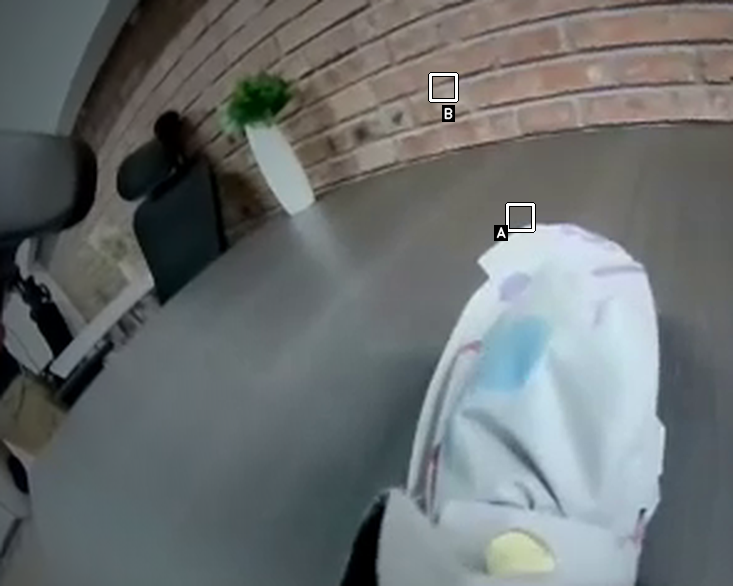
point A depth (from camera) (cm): 35
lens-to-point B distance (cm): 69
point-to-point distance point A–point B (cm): 46
